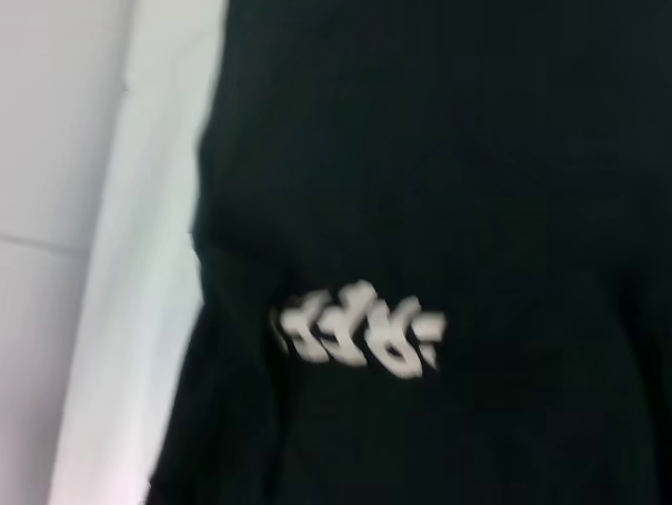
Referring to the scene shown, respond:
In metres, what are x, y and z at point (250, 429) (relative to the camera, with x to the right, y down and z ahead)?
(-0.057, 0.118, 0.448)

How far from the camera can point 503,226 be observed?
0.31 metres

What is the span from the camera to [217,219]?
0.53 metres

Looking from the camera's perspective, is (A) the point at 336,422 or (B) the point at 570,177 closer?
(B) the point at 570,177

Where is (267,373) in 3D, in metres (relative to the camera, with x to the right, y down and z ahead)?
(-0.044, 0.077, 0.428)

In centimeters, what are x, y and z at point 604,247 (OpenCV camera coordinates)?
(10.6, -0.2, 26.6)

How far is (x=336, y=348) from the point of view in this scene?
38.6 centimetres

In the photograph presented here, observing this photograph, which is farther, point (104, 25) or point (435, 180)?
point (104, 25)

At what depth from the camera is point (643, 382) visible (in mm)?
243

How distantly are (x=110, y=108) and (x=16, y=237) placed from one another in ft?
0.68

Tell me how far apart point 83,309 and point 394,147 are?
0.56 m

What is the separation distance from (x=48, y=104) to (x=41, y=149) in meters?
0.06

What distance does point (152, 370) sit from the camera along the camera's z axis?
2.010ft

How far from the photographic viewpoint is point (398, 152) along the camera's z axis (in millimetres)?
385

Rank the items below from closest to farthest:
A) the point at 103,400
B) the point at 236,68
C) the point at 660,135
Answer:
1. the point at 660,135
2. the point at 236,68
3. the point at 103,400

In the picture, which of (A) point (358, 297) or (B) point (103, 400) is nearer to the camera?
(A) point (358, 297)

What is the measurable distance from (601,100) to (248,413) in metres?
0.29

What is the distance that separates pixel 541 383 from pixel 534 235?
64mm

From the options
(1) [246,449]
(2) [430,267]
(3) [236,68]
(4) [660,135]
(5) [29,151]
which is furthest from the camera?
(5) [29,151]

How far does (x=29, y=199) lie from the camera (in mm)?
832

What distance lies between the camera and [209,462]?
0.48 m

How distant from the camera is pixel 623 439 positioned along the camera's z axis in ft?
0.81

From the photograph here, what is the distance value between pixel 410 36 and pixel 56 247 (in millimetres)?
612
